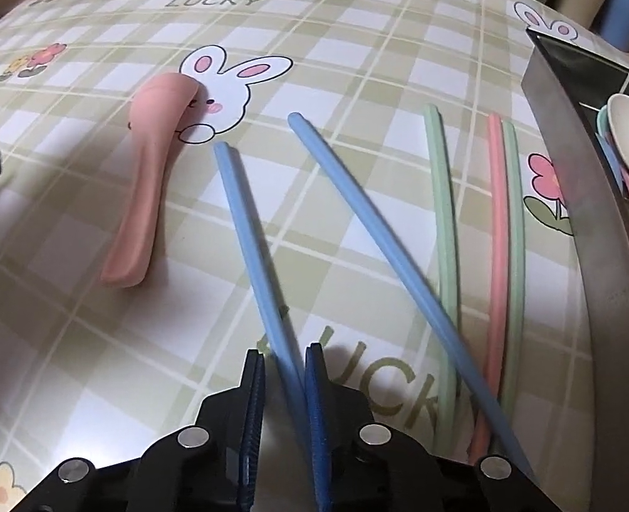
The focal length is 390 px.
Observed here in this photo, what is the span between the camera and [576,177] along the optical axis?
0.499ft

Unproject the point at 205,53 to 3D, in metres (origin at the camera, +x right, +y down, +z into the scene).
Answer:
(-0.071, -0.139, 0.230)

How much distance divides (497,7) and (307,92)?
0.251 m

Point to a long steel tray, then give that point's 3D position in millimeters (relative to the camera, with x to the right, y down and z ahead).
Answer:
[608,262], at (119, 1, 123)

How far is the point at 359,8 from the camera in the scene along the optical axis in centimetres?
26.5

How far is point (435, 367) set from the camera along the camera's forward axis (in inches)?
5.06

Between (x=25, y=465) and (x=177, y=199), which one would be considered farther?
(x=177, y=199)

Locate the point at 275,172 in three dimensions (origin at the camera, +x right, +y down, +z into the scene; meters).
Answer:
(-0.017, -0.038, 0.172)

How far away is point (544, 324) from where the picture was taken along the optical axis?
13.6cm

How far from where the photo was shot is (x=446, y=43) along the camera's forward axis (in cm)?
23.9

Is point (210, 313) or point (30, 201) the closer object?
point (210, 313)

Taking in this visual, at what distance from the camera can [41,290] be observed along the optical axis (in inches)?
5.58

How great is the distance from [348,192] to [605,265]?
0.115 metres

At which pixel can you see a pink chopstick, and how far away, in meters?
[495,256], 0.149 meters

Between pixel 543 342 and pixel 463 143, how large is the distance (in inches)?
4.17

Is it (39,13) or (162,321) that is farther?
(39,13)

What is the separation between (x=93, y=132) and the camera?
192 mm

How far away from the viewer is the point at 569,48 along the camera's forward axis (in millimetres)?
185

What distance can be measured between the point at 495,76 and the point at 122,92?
245mm

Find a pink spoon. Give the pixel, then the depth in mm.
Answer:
(146, 181), 164 mm

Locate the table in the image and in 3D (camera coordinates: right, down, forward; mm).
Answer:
(89, 332), at (-89, 30, 133)
